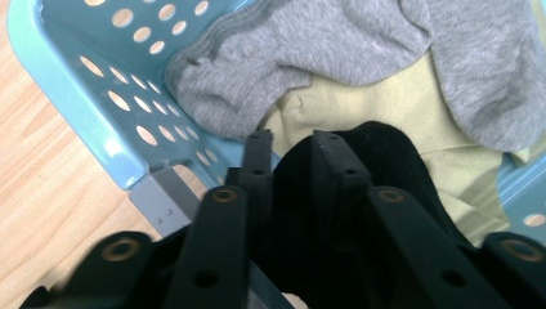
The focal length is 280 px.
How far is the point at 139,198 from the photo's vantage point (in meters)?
0.08

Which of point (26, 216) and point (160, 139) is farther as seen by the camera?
point (26, 216)

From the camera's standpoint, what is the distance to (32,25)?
0.08 metres

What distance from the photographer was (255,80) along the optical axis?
141mm

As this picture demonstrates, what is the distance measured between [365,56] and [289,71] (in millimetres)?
43

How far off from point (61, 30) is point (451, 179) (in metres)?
0.19

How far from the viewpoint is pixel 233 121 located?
0.15 meters

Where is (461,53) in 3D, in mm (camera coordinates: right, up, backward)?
(100, 54, -148)

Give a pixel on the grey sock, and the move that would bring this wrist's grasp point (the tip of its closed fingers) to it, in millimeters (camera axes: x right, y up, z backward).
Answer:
(290, 58), offset (-1, 50, -28)

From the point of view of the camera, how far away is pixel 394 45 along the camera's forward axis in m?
0.15

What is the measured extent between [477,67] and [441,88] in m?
0.02

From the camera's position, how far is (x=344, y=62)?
0.15 metres

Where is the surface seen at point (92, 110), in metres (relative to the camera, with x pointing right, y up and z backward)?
(-0.054, 0.013, -0.083)

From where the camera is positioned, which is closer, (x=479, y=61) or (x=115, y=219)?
(x=479, y=61)

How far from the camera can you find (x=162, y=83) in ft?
0.51

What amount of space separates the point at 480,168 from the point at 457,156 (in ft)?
0.05

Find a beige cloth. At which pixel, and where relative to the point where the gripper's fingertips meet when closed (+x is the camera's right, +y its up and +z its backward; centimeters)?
(361, 103), offset (4.0, 3.1, -4.7)

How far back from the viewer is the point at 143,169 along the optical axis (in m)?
0.08

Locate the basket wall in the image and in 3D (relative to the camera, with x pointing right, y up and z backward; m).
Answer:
(84, 108), at (-0.056, 0.014, -0.083)

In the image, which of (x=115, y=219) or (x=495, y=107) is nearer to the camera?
(x=495, y=107)

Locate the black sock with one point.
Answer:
(399,161)
